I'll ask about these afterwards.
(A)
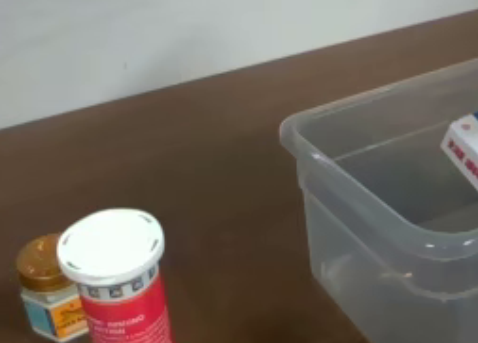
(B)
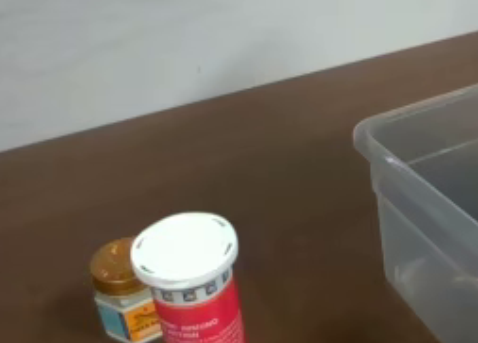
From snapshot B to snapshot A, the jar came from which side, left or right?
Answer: right
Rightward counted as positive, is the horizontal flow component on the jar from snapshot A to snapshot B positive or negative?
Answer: positive
